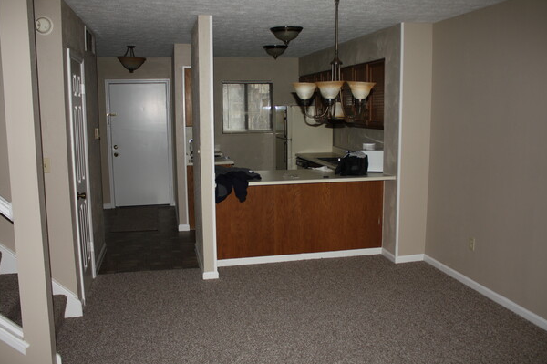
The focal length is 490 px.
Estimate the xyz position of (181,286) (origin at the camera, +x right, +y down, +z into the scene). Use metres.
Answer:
(-0.84, 0.96, 4.48)

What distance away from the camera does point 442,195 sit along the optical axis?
481cm

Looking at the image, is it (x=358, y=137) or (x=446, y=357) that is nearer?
(x=446, y=357)

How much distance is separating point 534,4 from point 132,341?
12.3 ft

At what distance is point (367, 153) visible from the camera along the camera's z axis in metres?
5.39

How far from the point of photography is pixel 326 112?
351 cm

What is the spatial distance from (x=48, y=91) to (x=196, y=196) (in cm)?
197

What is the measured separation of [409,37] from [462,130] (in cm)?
106

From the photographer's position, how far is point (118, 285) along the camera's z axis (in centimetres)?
450

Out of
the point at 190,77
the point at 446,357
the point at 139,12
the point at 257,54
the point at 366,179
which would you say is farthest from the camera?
the point at 257,54

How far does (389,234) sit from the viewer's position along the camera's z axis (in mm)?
5208

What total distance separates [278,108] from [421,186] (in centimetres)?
344

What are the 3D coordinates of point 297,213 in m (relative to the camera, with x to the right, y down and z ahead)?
(0.25, 0.34, 5.17)

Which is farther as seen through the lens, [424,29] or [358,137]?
[358,137]

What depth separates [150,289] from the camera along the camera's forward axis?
4.40m

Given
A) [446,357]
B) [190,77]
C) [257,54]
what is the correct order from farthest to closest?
[257,54], [190,77], [446,357]

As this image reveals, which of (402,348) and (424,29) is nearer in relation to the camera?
(402,348)

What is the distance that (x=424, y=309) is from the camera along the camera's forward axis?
3.94m

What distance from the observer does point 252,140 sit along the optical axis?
813 cm

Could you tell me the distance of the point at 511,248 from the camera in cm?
390

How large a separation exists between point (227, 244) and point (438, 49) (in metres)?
2.83

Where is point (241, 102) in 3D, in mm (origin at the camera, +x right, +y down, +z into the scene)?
(-531, -1299, 8028)

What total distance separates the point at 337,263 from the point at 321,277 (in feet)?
1.58
